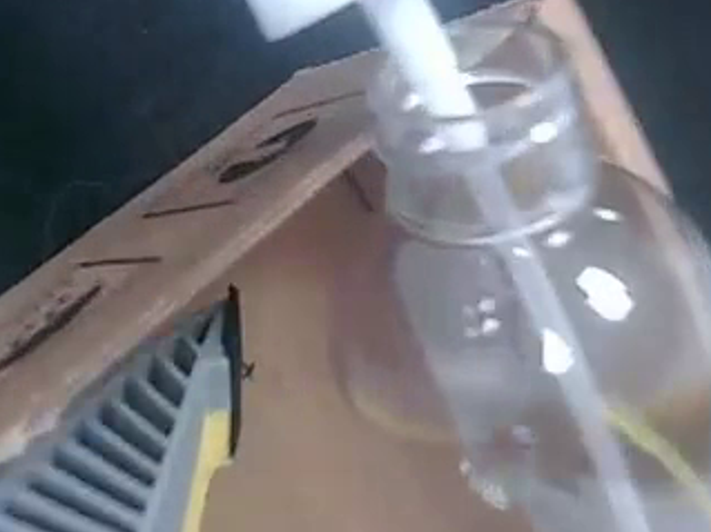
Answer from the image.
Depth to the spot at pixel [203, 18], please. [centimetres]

Around 14.5 cm

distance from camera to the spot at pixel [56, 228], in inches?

Around 5.4 in

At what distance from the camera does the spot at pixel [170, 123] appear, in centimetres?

Around 14.4 cm

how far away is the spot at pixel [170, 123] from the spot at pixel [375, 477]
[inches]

Around 2.6 in

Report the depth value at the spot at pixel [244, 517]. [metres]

Around 0.152 m

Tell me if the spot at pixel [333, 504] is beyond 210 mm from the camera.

No

